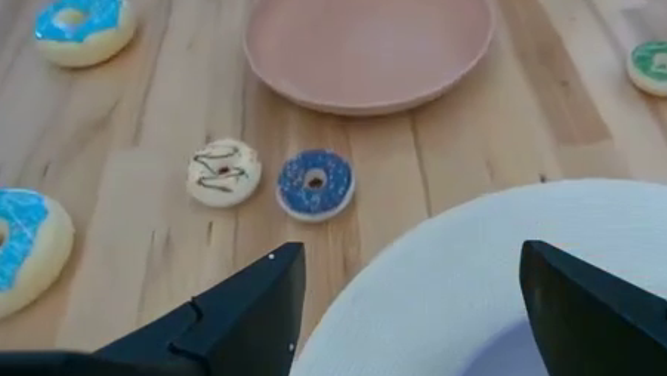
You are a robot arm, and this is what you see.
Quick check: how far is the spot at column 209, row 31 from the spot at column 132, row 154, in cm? 13.9
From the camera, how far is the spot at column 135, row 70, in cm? 40.8
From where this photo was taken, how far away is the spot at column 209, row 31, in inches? 16.8
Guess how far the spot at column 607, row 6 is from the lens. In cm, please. 38.1
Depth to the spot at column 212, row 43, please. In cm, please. 41.6
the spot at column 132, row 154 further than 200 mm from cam yes
